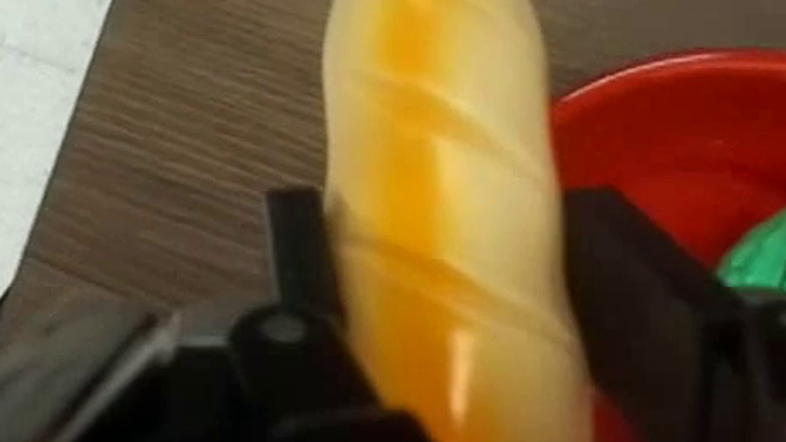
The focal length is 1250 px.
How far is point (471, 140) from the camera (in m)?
0.152
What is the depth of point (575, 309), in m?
0.159
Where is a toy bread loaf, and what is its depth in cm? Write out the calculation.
Position in the image: (440, 181)
Endpoints: (332, 246), (560, 215)
Size in the image = sqrt((560 - 332)^2 + (246 - 215)^2) = 230 px
True size: about 2.9 cm
Depth = focal length * true size / size in the image = 1250 * 2.9 / 230 = 15.8 cm
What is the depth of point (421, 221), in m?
0.149
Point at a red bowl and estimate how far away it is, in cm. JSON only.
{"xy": [728, 133], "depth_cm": 33.6}
